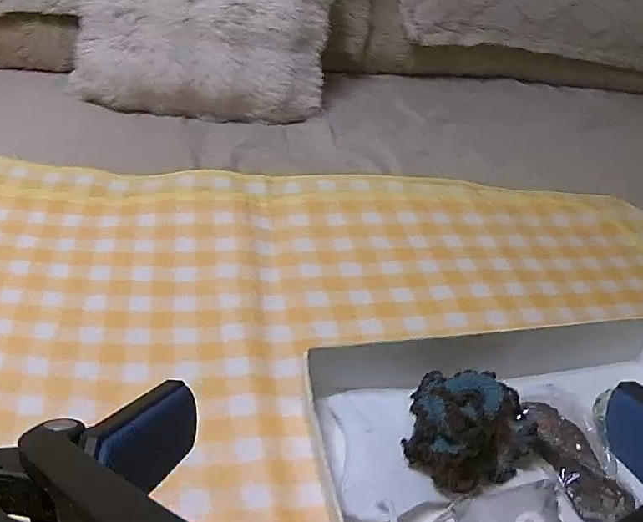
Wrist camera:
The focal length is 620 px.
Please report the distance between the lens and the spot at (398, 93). Approximately 961 mm.
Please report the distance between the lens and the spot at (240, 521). Approximately 366 mm.
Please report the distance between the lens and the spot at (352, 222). Approximately 650 mm.
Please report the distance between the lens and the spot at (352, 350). Approximately 439 mm.
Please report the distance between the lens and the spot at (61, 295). Approximately 510 mm.
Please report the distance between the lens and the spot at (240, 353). Approximately 489 mm.
